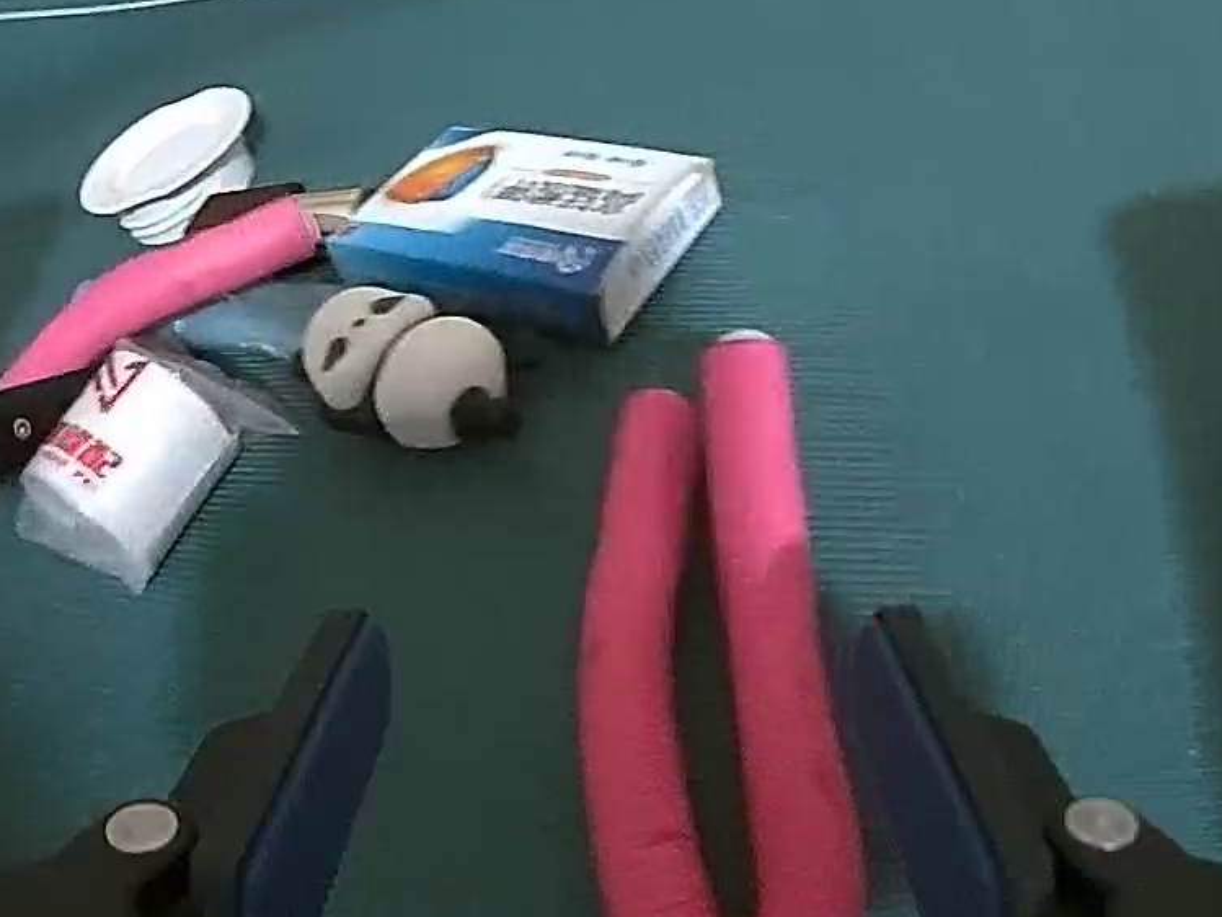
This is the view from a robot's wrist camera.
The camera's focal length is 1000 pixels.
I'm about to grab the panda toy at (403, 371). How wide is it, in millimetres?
My estimate is 27 mm.

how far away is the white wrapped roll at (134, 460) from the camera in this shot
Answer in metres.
Roughly 0.194 m.

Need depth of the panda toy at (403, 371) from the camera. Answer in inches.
The depth is 7.7 in.

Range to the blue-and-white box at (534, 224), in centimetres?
The camera is 22.4 cm from the blue-and-white box at (534, 224).

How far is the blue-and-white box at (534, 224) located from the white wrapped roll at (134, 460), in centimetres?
I get 10.2 cm.

